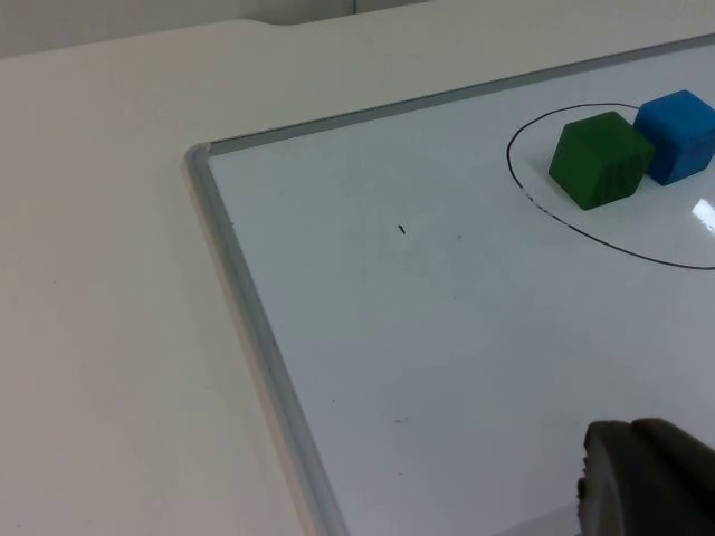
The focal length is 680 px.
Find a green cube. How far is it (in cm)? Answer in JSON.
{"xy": [601, 159], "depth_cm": 50.9}
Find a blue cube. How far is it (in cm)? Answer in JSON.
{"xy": [676, 122], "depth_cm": 53.5}
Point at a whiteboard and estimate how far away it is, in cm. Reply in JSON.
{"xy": [450, 317], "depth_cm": 47.2}
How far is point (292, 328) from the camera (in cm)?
46.3
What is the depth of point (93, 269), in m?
0.492
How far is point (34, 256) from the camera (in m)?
0.498
